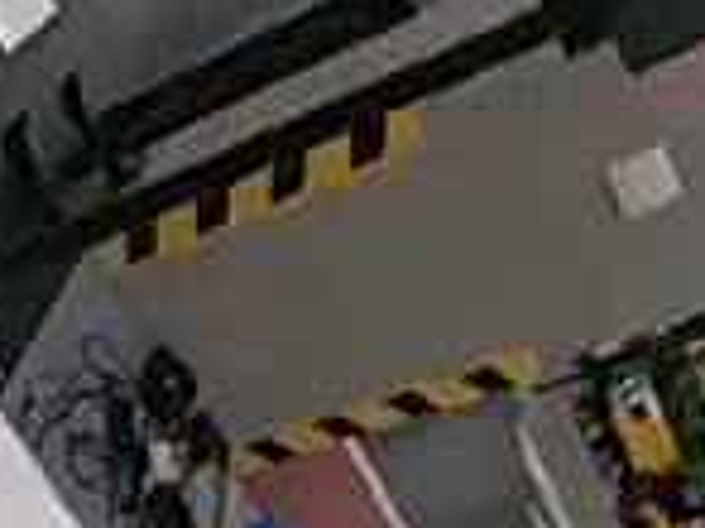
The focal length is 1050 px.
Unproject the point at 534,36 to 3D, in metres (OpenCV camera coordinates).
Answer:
(0.224, -0.287, 1.329)

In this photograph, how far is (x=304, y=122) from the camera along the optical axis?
1402 millimetres

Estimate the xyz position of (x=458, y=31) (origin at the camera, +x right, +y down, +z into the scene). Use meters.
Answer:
(0.254, -0.580, 2.613)

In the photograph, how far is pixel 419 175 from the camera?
88.76 inches

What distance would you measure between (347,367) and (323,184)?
45.6 cm

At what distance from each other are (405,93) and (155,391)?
1.15 m

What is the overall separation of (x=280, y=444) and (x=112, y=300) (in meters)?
0.56

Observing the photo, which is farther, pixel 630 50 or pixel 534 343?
pixel 534 343

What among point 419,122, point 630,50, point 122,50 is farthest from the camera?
point 122,50

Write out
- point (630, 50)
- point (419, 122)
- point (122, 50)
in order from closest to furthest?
point (630, 50), point (419, 122), point (122, 50)

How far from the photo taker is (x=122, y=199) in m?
1.48

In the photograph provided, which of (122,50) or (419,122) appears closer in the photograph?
(419,122)

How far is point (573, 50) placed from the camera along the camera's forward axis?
133.9 cm

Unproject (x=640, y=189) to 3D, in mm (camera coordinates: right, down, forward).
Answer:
(581, -156, 2215)

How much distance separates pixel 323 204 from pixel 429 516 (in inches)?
90.44

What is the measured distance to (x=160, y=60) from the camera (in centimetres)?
327.2

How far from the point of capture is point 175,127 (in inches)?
87.19

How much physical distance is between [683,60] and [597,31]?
0.88 meters

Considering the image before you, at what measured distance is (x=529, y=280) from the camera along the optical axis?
2328 mm

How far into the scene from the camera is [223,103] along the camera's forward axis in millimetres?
2185

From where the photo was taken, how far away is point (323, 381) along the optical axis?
2.47 metres

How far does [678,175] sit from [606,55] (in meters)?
0.29
